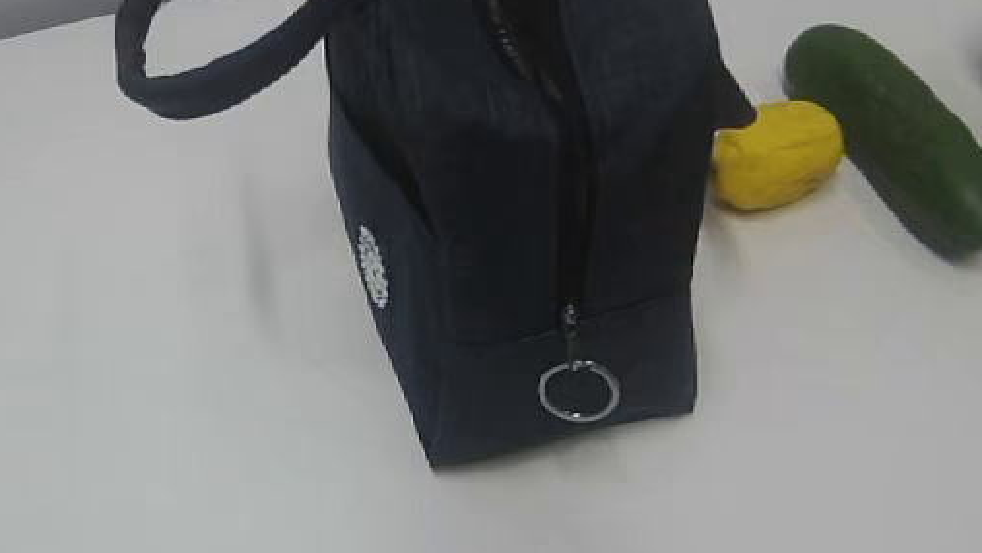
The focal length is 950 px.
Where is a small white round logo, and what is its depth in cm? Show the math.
Position in the image: (375, 297)
Endpoints: (362, 225), (382, 306)
Apparent size = √((382 - 362)² + (306 - 225)²) = 83 px
Real size ≈ 3.6 cm
Distance from the camera = focal length × real size / apparent size = 950 × 3.6 / 83 = 41.2 cm
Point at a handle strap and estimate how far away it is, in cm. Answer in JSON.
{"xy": [202, 92], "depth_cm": 33.0}
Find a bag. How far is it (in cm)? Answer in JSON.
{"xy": [523, 130], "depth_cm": 30.2}
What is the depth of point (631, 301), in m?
0.363
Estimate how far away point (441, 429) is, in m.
0.399
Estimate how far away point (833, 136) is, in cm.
48.4
